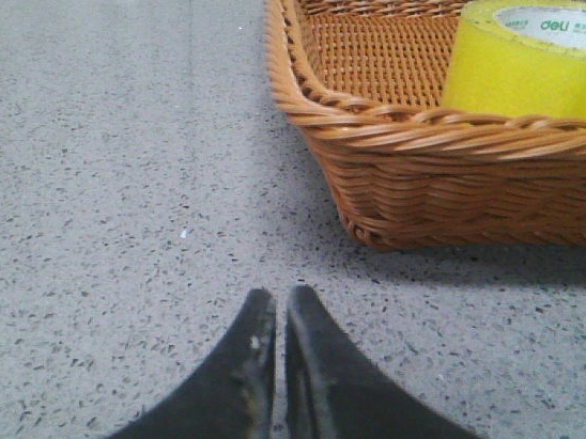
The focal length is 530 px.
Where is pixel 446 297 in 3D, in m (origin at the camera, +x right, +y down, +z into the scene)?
(0.054, 0.028, 0.190)

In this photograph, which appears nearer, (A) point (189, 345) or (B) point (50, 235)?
(A) point (189, 345)

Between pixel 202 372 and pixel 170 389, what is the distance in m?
0.085

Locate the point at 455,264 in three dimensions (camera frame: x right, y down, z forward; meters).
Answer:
(0.062, 0.017, 0.205)

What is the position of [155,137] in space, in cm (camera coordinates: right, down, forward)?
(-7.1, -4.3, 27.0)

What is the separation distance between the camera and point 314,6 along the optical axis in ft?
1.358

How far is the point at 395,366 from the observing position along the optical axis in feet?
0.543

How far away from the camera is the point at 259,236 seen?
21.0cm

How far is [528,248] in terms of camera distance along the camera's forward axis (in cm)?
21.3

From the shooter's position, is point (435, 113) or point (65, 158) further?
point (65, 158)

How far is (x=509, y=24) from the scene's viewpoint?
0.273 m

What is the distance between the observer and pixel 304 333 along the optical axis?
9.0 centimetres

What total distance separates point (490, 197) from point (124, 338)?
126mm

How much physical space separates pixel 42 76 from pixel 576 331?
317 millimetres

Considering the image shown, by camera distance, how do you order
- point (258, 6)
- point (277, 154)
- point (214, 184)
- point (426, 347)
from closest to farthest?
point (426, 347)
point (214, 184)
point (277, 154)
point (258, 6)

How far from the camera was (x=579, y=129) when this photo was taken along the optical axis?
0.152 metres

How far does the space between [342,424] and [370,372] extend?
17 mm

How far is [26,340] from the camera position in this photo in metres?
0.165

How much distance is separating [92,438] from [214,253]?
78mm

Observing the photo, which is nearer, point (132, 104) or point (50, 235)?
point (50, 235)

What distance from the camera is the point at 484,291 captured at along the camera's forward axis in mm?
194

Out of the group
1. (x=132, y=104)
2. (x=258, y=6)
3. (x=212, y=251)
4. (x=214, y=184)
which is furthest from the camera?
(x=258, y=6)

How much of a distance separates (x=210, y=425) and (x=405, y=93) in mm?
276
